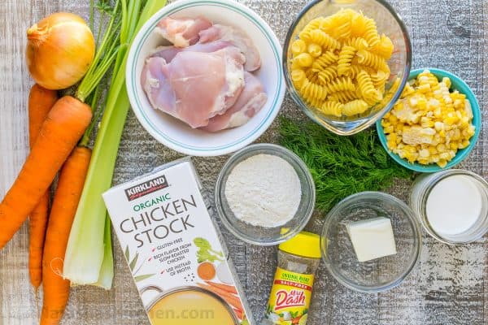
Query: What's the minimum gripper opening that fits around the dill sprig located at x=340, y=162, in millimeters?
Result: It's about 85mm across.
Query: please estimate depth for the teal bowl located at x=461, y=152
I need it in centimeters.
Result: 80.6cm, roughly.
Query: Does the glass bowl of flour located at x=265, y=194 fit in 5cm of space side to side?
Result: No
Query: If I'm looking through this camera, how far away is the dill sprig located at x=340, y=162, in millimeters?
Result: Close to 832mm.
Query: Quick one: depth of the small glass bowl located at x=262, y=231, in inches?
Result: It's roughly 33.1in from the lens.
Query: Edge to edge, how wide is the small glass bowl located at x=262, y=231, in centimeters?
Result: Around 10.5cm, I'd say.
